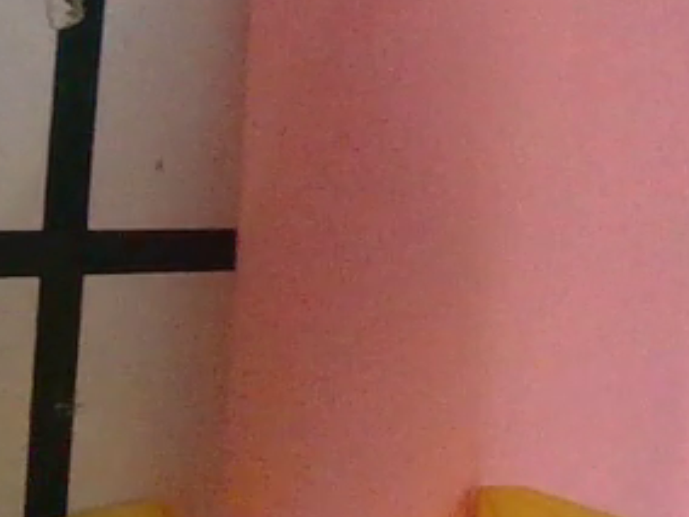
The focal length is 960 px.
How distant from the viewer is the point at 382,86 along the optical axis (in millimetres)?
82

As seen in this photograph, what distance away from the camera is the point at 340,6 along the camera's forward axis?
7.8 centimetres

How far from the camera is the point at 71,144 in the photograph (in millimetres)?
71

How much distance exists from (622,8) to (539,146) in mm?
17

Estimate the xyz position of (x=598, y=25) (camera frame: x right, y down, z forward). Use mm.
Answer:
(25, -23, 96)

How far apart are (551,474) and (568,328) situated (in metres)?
0.016

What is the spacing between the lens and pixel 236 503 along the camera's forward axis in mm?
84

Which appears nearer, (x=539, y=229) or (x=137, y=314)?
(x=137, y=314)

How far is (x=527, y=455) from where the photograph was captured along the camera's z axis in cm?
10.4

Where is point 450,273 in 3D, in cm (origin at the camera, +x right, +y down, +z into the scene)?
(1.0, 0.1, 9.1)

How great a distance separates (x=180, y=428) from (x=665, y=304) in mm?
61

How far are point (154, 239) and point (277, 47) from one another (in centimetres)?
1.8

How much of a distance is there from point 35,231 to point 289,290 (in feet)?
0.071

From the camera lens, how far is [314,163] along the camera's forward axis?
0.261ft

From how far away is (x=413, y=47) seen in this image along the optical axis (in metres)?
0.083

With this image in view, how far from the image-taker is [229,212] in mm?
78

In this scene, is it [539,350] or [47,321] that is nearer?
[47,321]

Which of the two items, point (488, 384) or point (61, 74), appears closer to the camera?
point (61, 74)

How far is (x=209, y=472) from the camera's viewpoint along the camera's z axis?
83 mm

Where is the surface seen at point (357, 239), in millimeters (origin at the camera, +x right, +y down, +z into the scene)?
(1, -2, 84)

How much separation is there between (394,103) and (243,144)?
1.5 centimetres
